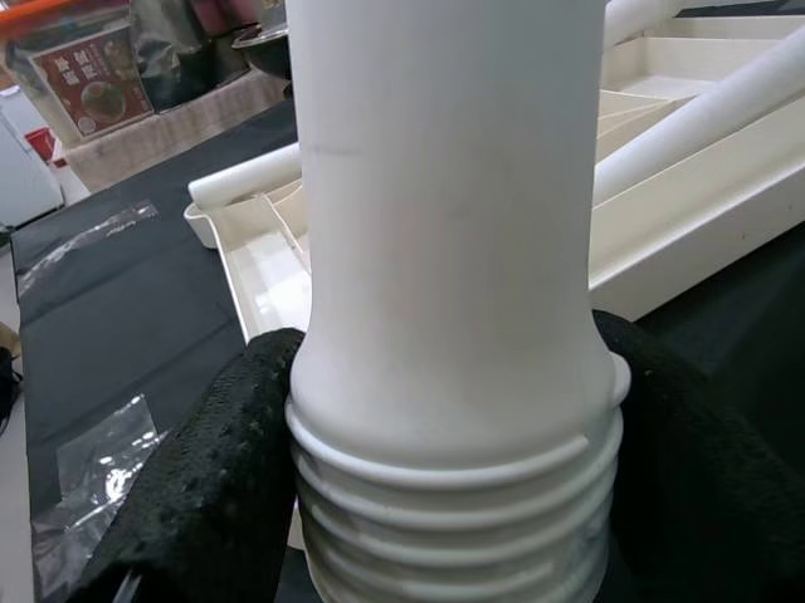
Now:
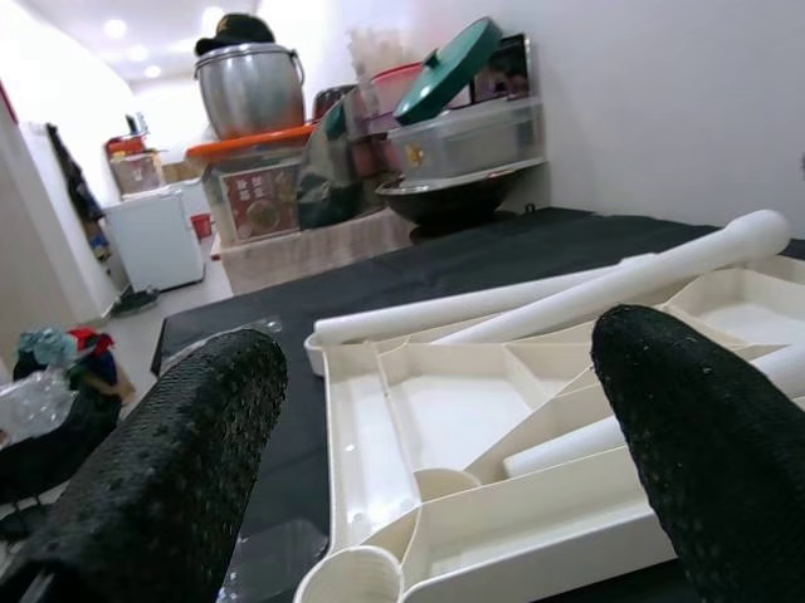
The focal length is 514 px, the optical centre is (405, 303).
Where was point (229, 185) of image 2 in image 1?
[46, 67]
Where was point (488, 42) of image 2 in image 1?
out of view
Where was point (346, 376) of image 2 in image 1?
[242, 240]
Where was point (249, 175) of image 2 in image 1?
[68, 50]
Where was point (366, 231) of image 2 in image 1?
[234, 101]
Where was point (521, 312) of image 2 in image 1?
hidden
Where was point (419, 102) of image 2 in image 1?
out of view
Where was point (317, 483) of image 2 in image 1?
[235, 355]
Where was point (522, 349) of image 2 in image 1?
hidden
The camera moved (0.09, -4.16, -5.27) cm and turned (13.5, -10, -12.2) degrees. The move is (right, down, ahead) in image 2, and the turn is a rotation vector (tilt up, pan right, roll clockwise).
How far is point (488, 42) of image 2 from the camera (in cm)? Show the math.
In image 1: out of view, so can't triangulate
Estimated depth ~ 106.3 cm
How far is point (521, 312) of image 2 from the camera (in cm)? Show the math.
In image 1: hidden, so can't triangulate
Estimated depth ~ 50.2 cm
